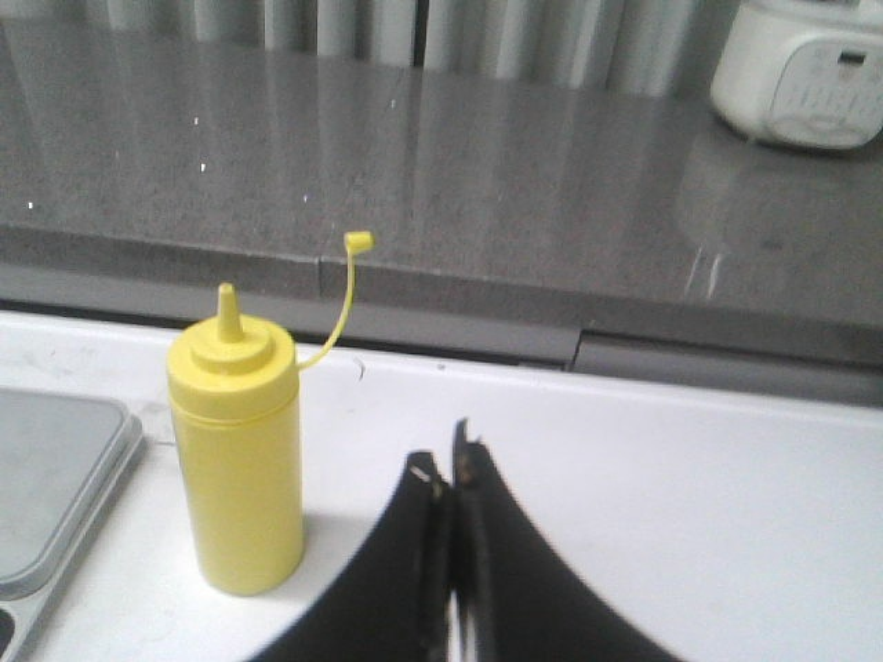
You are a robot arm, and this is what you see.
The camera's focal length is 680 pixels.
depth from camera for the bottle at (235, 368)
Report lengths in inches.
Roughly 12.4 inches from the viewpoint.

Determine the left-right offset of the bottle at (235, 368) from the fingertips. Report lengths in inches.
Probably 3.9 inches to the left.

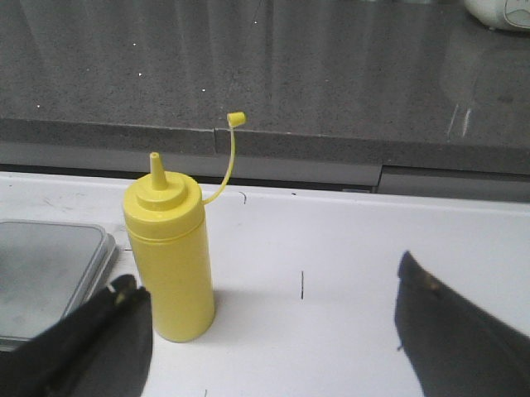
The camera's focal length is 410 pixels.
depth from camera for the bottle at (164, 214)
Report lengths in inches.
Roughly 11.7 inches from the viewpoint.

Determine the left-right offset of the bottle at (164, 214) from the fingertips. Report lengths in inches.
Probably 3.0 inches to the left.

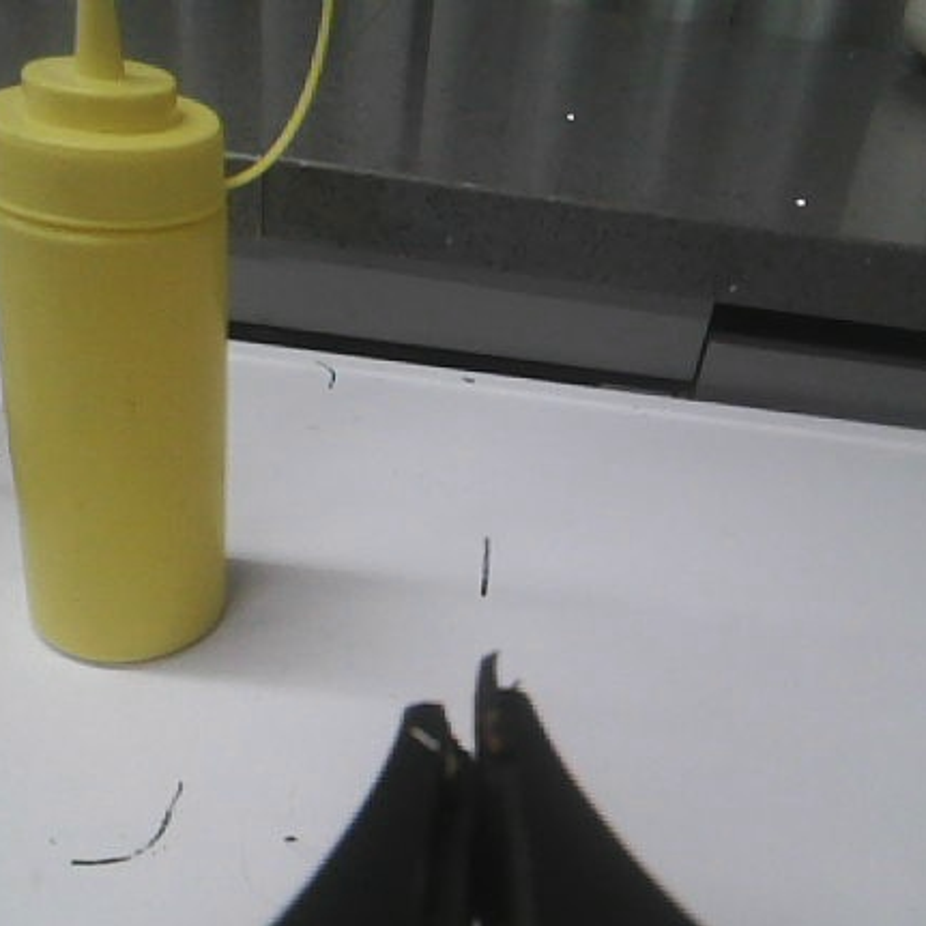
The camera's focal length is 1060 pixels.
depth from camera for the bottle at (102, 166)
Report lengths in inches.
Roughly 10.0 inches from the viewpoint.

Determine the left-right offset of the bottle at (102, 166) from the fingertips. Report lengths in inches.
Probably 3.5 inches to the left.

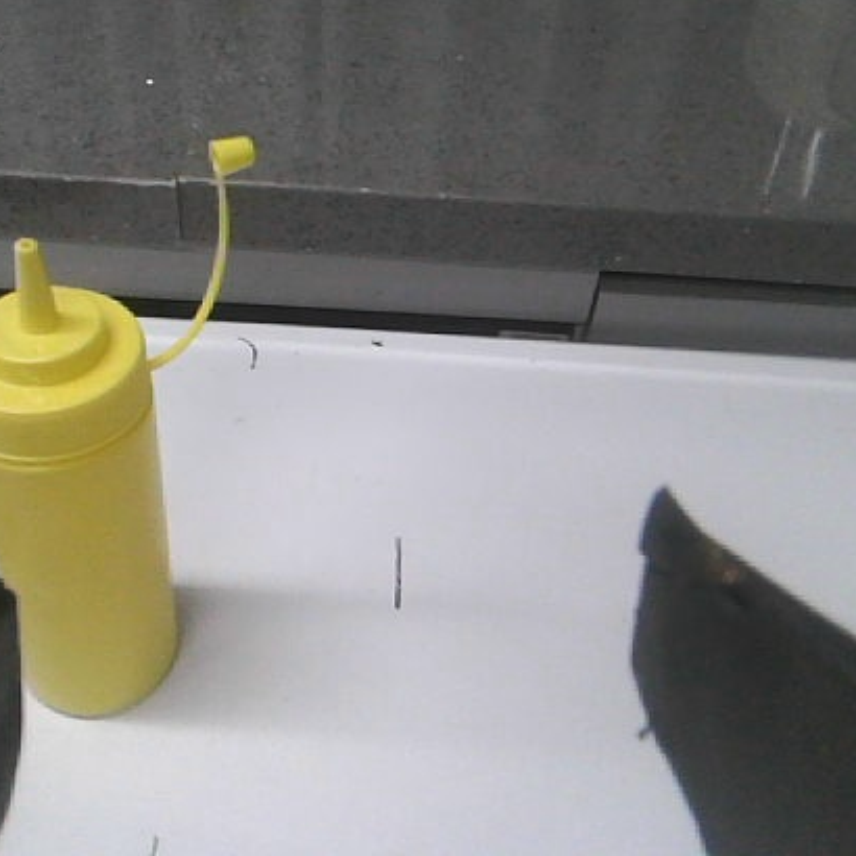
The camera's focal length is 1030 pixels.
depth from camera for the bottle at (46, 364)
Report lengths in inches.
Roughly 11.8 inches from the viewpoint.

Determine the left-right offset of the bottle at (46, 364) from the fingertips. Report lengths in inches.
Probably 3.1 inches to the left.

